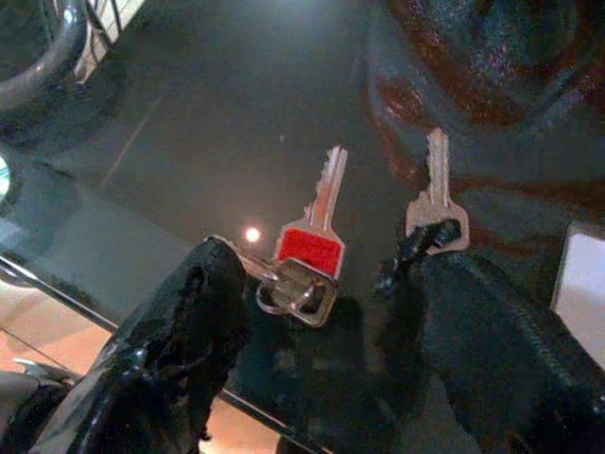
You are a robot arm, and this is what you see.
1. how far is it the spot at pixel x=146, y=192 to the keys at x=312, y=255
Use inches.
2.8 inches
2. What's the camera-distance offset of the spot at pixel x=509, y=110 beyond the keys at x=312, y=255 in inches?
1.2 inches
3. Checking: how far is the spot at pixel x=126, y=279 from the spot at pixel x=509, y=110 in inches?
6.4 inches
4. Looking at this photo, what's the depth of the spot at pixel x=337, y=36 in inches?
6.7 inches
